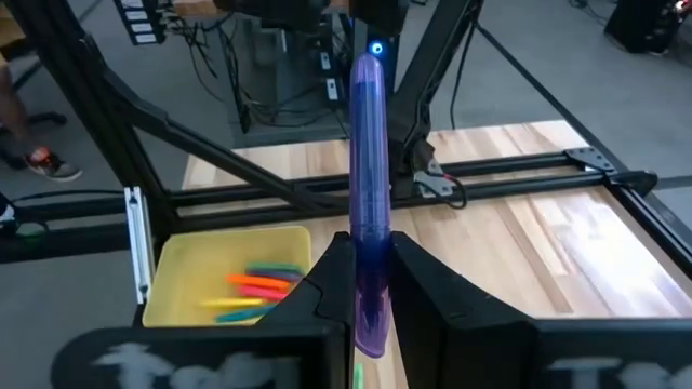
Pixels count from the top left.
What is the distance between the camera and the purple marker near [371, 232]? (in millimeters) Roughly 96 mm.
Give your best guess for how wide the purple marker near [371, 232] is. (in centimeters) Somewhere near 1.1 cm.
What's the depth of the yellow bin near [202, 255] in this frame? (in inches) 19.2 in from the camera.
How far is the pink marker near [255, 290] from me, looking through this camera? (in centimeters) That's 46.5 cm.
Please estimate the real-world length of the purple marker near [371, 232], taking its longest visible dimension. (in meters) I make the purple marker near [371, 232] about 0.090 m.
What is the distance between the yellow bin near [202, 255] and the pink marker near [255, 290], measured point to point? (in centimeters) roughly 9.2 cm
